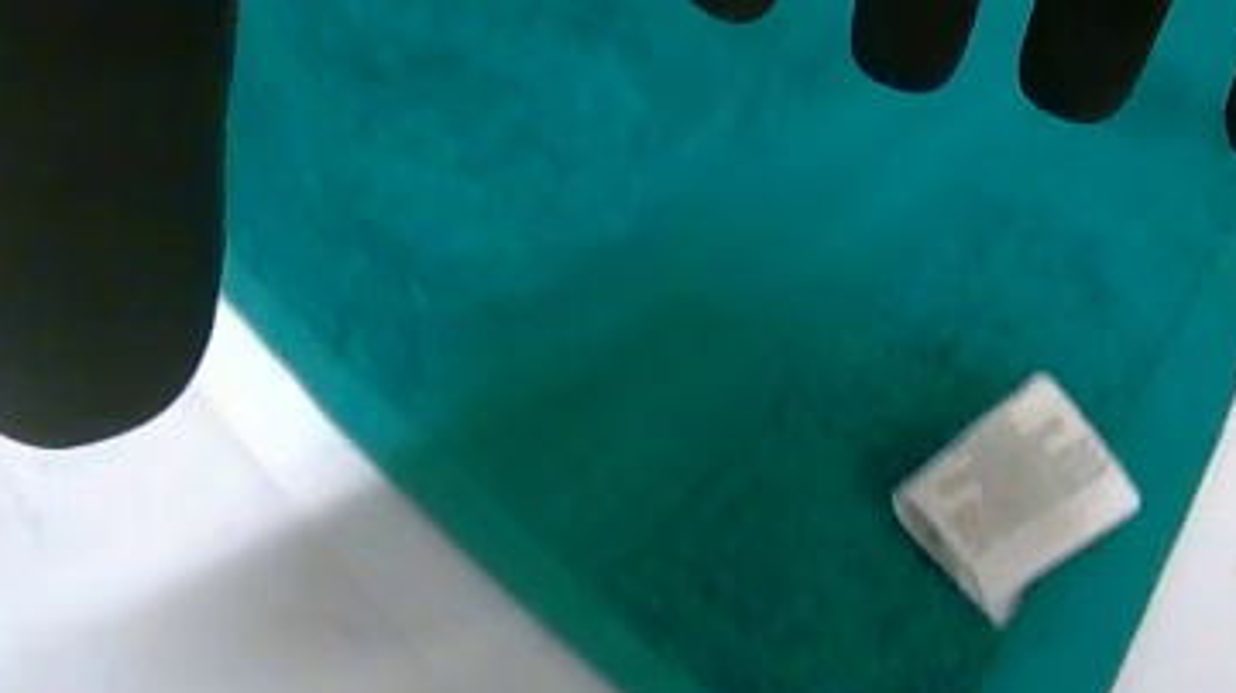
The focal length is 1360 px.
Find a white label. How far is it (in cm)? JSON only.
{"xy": [1014, 495], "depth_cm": 21.1}
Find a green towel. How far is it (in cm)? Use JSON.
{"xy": [660, 245], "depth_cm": 22.3}
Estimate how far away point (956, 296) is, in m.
0.248
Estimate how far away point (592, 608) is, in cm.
17.7
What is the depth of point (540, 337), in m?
0.201
